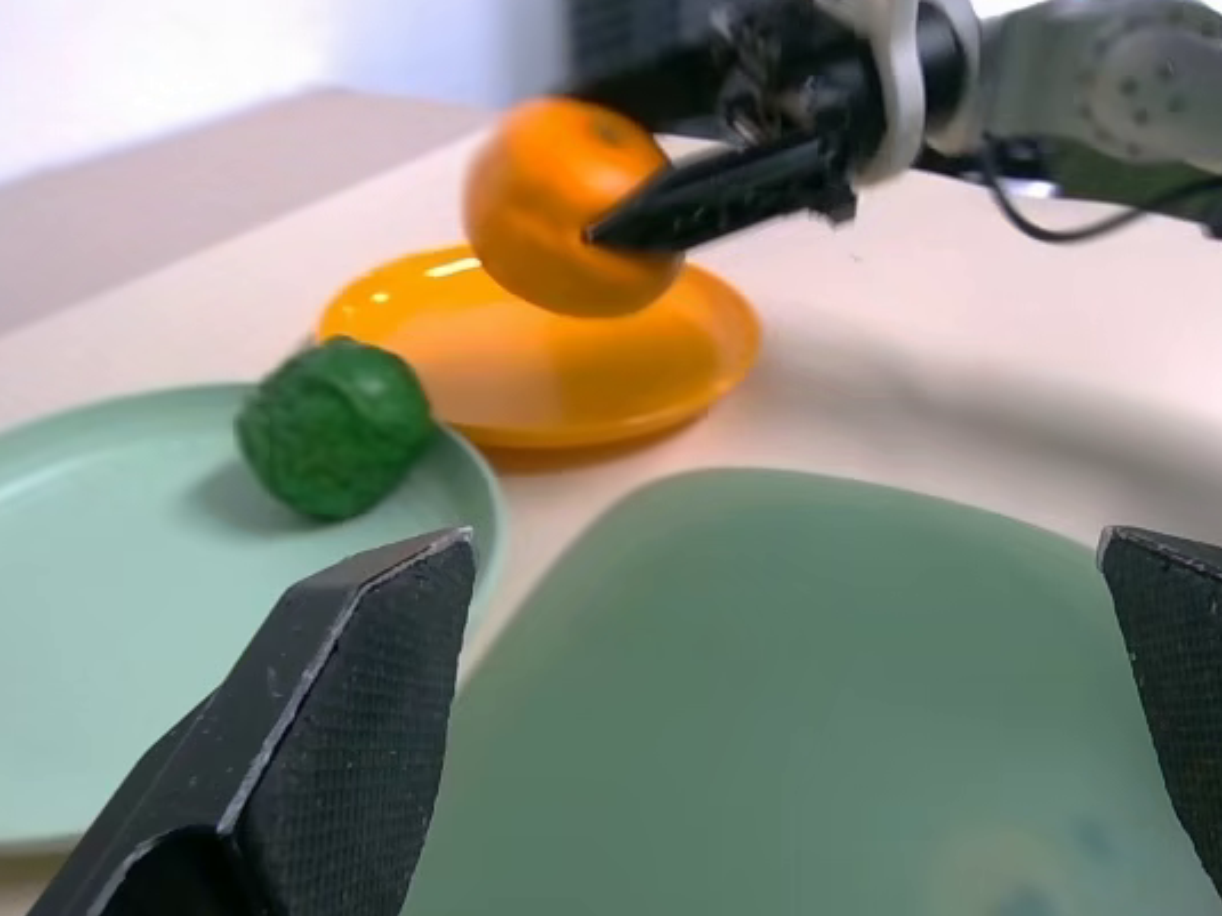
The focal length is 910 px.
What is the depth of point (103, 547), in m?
0.299
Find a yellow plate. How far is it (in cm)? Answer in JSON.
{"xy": [665, 366], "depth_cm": 41.2}
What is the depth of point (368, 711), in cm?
7.3
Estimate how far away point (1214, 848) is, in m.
0.079
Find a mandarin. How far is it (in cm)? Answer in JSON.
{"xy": [567, 204], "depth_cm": 27.7}
